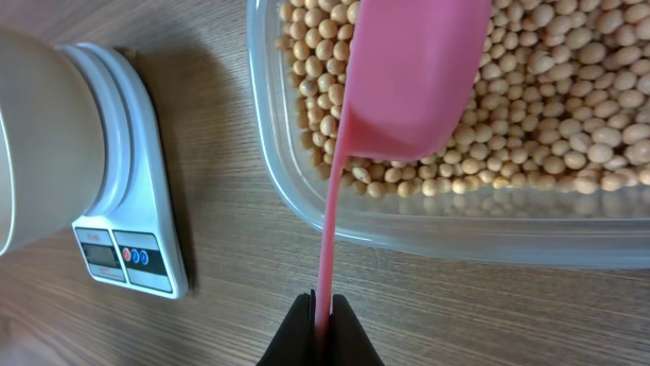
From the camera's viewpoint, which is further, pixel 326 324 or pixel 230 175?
pixel 230 175

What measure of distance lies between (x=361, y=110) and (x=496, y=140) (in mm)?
54

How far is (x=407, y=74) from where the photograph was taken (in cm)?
10.3

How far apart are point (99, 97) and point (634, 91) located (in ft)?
0.97

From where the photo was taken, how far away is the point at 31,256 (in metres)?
0.48

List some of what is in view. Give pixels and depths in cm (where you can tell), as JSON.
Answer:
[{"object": "scale", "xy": [135, 239], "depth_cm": 29.0}, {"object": "clear container", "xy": [303, 207]}, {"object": "bowl", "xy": [30, 143], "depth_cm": 19.7}, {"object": "pink scoop", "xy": [411, 73], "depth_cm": 10.3}]

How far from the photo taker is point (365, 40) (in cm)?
10.1

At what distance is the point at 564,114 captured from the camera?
119 millimetres

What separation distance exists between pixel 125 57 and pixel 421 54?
281 millimetres

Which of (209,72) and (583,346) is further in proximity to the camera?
(209,72)

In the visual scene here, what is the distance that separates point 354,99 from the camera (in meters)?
0.11

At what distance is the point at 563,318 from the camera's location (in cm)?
15.4

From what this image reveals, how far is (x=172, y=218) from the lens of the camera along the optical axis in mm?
280

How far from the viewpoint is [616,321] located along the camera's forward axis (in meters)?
0.14

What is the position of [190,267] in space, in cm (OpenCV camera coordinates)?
(-11.5, 7.2, 29.1)

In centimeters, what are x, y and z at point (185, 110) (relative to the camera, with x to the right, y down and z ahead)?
(-10.7, -5.5, 26.2)

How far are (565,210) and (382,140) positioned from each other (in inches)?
2.26

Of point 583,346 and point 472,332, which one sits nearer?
point 583,346
